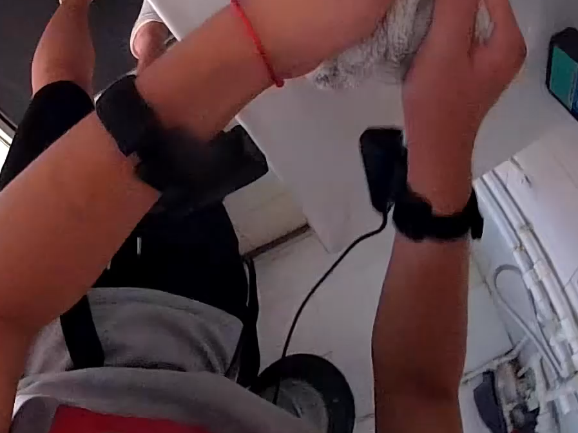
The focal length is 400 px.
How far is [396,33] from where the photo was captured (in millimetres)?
179

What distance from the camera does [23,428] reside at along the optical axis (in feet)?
0.562

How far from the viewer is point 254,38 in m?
0.165

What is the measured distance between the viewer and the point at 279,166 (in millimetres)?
398

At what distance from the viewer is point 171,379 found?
0.302 m

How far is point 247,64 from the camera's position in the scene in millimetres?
175

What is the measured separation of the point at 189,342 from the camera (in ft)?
1.315
